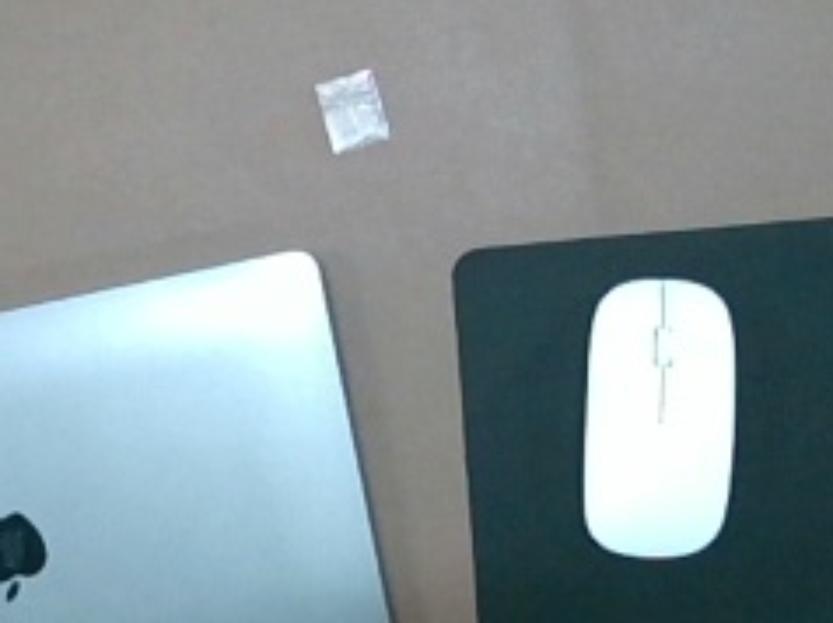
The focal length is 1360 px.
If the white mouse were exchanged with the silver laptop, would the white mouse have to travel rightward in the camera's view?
no

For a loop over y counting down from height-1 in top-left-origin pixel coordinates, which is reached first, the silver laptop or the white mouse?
the silver laptop

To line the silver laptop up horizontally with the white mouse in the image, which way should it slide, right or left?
right

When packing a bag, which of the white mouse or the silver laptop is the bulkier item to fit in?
the silver laptop

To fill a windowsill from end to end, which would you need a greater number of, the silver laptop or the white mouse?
the white mouse

